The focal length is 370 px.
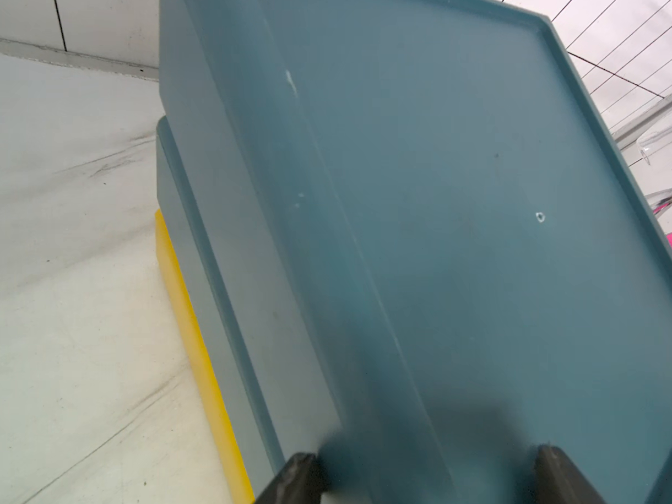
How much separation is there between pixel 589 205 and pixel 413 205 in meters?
0.095

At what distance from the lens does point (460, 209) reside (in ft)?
0.363

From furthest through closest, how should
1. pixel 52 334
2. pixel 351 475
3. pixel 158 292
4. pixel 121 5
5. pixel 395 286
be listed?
pixel 121 5 > pixel 158 292 > pixel 52 334 > pixel 395 286 > pixel 351 475

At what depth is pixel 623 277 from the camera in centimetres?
13.4

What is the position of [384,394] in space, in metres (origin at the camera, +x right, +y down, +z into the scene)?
(0.009, 0.024, 0.067)

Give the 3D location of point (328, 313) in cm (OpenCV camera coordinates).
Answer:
(-0.1, 1.1, 7.2)

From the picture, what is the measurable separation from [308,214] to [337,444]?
1.68 inches

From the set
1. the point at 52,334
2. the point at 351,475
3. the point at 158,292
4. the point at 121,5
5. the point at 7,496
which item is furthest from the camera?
the point at 121,5

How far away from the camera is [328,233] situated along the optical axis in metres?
0.078

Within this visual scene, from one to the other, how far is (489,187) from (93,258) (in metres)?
0.259

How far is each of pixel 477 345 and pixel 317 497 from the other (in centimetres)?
5.2

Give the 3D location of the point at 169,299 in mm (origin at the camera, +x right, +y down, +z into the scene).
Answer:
(-108, 30, 281)

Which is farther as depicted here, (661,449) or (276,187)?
(661,449)

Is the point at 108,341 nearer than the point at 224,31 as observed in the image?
No

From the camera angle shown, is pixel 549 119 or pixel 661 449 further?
pixel 549 119

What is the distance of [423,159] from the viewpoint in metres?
0.112

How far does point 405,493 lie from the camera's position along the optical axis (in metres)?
0.064

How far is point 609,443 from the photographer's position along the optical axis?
98mm

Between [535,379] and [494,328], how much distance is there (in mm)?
18

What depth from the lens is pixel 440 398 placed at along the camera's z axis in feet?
0.271

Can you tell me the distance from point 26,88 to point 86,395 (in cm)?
20.1

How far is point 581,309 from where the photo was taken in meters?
0.117

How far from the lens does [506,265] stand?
0.110 meters
